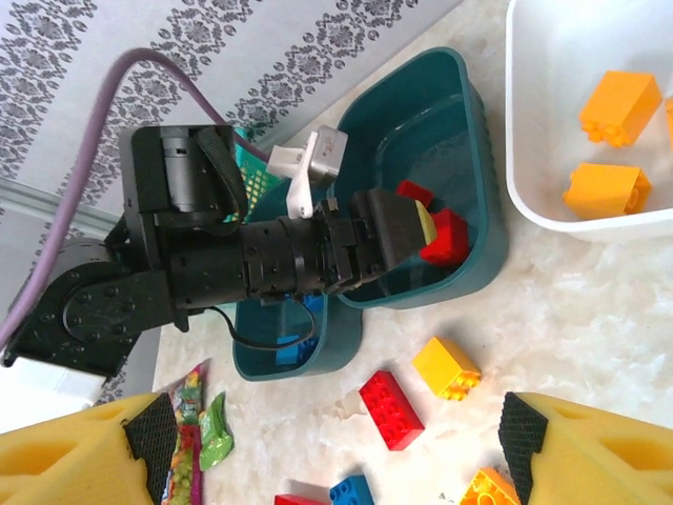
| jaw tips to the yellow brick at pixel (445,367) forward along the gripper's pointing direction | 18.7cm. |
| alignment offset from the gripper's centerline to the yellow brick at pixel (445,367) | Right 8.6cm and down 14.8cm. |
